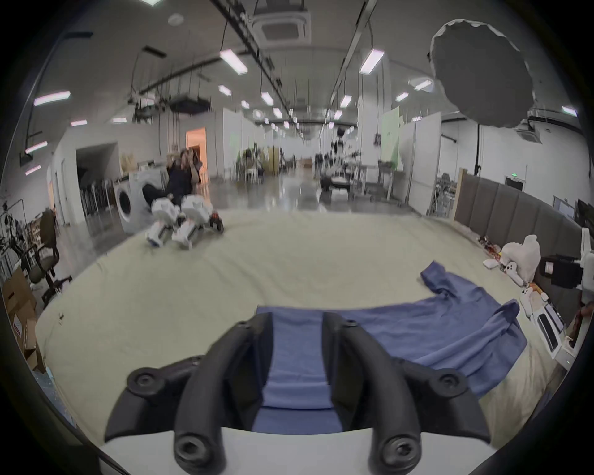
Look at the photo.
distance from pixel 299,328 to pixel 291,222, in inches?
Just about 23.5 in.
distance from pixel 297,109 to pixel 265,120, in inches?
Just about 55.4 in.
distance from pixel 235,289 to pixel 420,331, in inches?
Just about 17.4 in.
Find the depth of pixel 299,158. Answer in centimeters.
625.7 cm from the camera.
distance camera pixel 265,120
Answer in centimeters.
I'd say 598.5 cm.
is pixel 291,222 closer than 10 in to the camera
no
